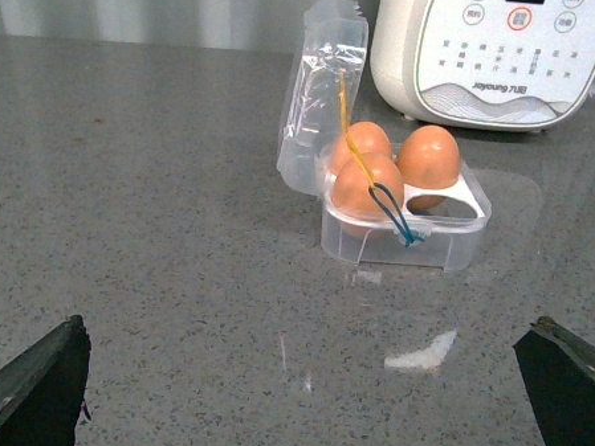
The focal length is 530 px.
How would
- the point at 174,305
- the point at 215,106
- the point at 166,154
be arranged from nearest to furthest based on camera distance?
the point at 174,305 < the point at 166,154 < the point at 215,106

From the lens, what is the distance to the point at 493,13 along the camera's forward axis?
448 mm

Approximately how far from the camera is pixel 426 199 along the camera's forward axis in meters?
0.345

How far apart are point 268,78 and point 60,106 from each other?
24.5 cm

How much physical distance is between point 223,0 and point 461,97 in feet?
1.251

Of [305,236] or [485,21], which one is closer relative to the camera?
[305,236]

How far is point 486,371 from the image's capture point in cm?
26.4

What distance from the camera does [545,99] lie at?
482mm

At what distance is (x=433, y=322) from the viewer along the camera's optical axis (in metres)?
0.291

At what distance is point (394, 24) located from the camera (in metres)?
0.500

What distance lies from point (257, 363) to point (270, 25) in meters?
0.579

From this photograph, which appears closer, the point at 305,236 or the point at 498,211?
the point at 305,236

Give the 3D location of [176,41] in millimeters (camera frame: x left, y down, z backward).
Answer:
(170, -256, -735)

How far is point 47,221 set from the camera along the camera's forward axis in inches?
13.32

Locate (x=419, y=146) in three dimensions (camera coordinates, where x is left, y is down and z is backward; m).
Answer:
(-0.079, -0.050, -0.352)

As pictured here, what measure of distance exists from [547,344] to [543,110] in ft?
1.462

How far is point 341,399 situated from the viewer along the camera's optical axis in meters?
0.240

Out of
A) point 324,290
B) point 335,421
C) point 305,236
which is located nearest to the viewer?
point 335,421

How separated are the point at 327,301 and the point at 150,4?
1.905 feet

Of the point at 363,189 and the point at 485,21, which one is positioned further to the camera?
the point at 485,21

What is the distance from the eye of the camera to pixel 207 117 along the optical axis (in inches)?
20.28

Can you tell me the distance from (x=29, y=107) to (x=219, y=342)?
374 mm

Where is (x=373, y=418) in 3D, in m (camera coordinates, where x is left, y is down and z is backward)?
(-0.033, 0.085, -0.233)
